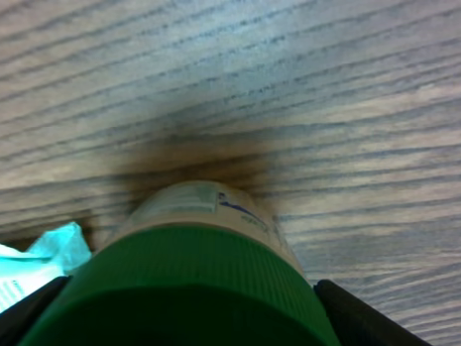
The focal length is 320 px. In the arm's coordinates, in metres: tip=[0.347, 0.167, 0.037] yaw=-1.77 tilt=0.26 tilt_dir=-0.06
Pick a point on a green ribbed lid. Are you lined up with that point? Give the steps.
Green ribbed lid: at (186, 291)
Spot straight below the gripper: (200, 243)
Error right in the picture ≈ 0.000 m
Error up in the picture ≈ 0.021 m (as if seen from straight overhead; perspective puts the point's pixel below the landing spot)
Picture right, in the arm's axes = (cos(yaw), sin(yaw)) = (cos(-1.77), sin(-1.77)) = (-0.198, -0.980)
Picture up, in the arm's axes = (-sin(yaw), cos(yaw)) = (0.980, -0.198)
Move = error right * picture right + error up * picture up = 0.000 * (-0.198, -0.980) + 0.021 * (0.980, -0.198) = (0.021, -0.004) m
New position = tip + move = (0.347, 0.167) + (0.021, -0.004) = (0.368, 0.163) m
Distance to move = sqrt(0.021^2 + (-0.004)^2) = 0.021 m
Lined up (within 0.02 m)? 0.021 >= 0.02, so no
